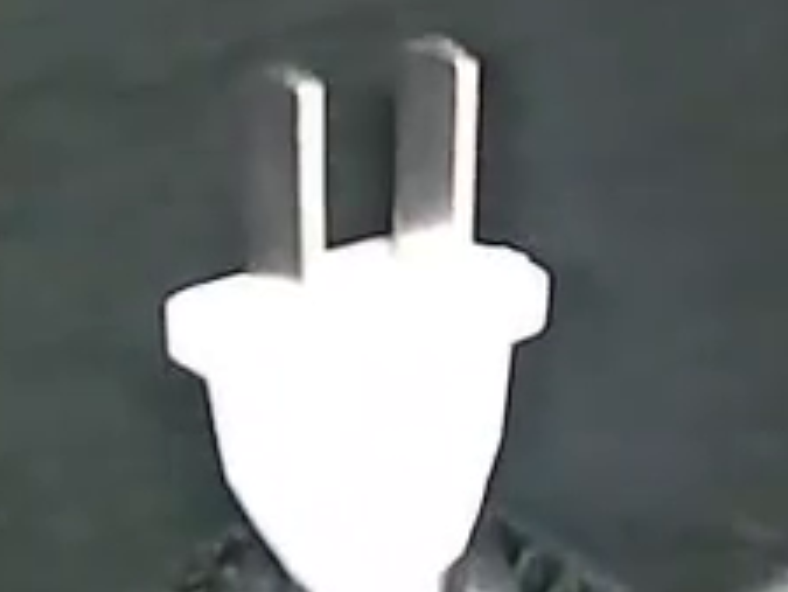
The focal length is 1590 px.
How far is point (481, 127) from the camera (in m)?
0.113
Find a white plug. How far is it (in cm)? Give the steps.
Position in the image: (358, 380)
Opposite edges: (222, 472), (513, 371)
Apparent span = sqrt((513 - 222)^2 + (472 - 371)^2) = 308 px
Actual span ≈ 2.1 cm
Distance = focal length * actual span / apparent span = 1590 * 2.1 / 308 = 10.8 cm
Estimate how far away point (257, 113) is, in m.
0.106
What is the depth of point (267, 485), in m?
0.105
